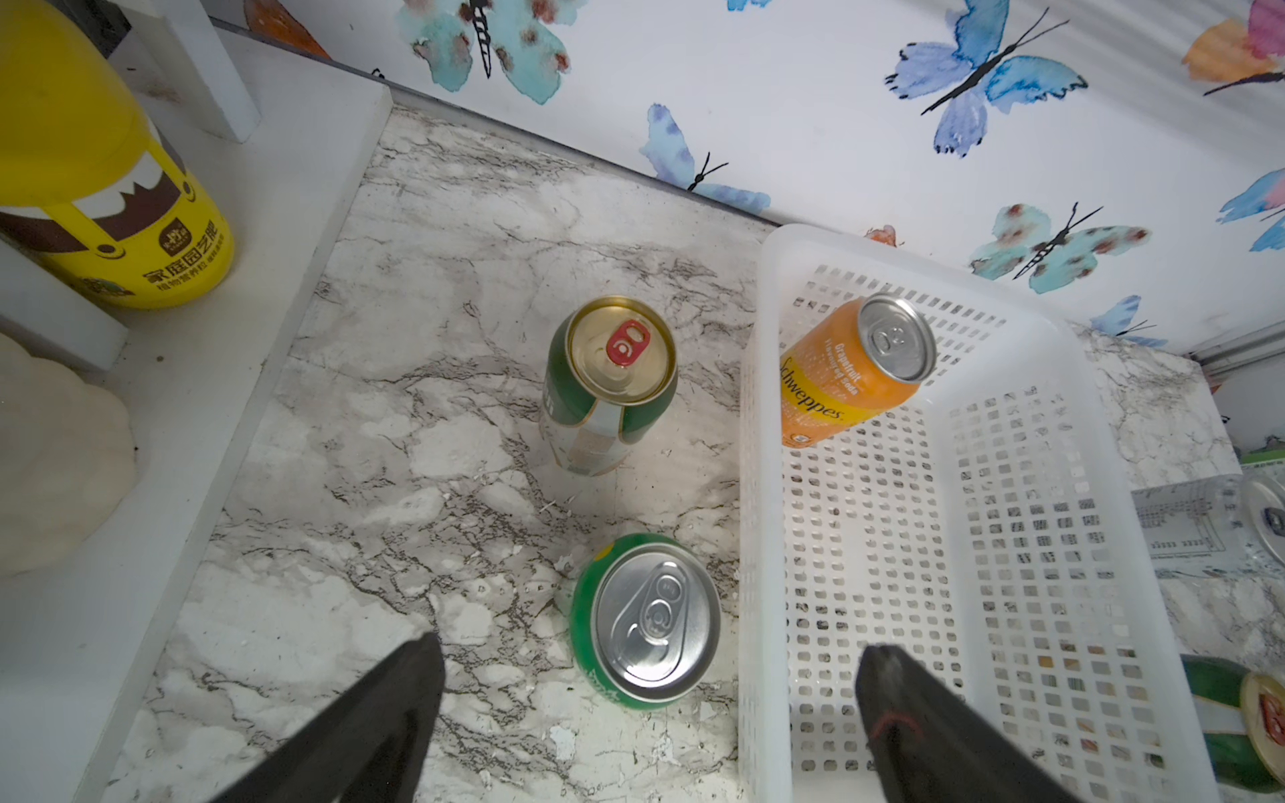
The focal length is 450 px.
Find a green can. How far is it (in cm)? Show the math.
Pixel: (644, 617)
Edges: (582, 668), (708, 574)
Size in the image = sqrt((708 - 582)^2 + (668 - 574)^2) = 157 px
True size: about 5.9 cm
Distance = focal length * true size / size in the image = 450 * 5.9 / 157 = 16.9 cm
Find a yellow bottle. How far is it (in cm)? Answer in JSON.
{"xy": [131, 207], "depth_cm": 20.1}
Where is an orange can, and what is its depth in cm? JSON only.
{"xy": [859, 363], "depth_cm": 24.7}
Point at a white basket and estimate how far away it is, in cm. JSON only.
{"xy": [948, 530], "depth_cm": 36.5}
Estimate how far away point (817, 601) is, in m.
0.314
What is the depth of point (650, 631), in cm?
17.3
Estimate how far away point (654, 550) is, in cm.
18.5
